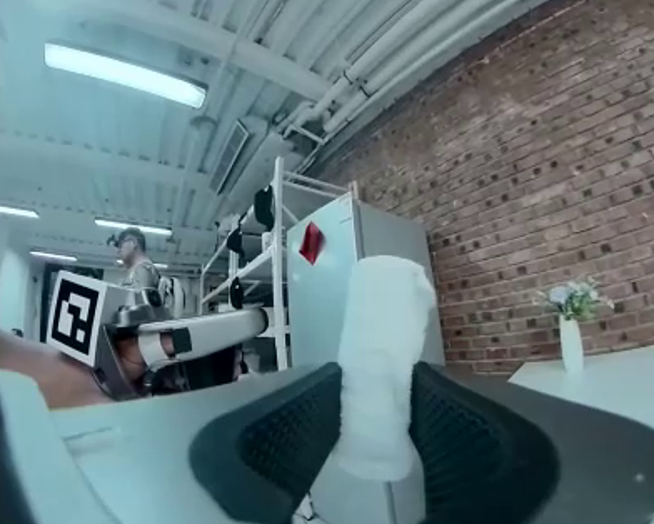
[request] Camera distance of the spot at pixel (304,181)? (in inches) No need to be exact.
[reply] approx. 62 inches
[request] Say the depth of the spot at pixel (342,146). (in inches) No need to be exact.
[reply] approx. 84 inches
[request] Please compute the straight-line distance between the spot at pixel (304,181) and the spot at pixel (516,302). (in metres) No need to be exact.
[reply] approx. 1.38 metres
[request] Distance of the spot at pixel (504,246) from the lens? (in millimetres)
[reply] approx. 959 millimetres
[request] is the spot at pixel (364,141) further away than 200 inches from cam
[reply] no
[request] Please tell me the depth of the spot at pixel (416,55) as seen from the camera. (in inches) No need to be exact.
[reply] approx. 46 inches
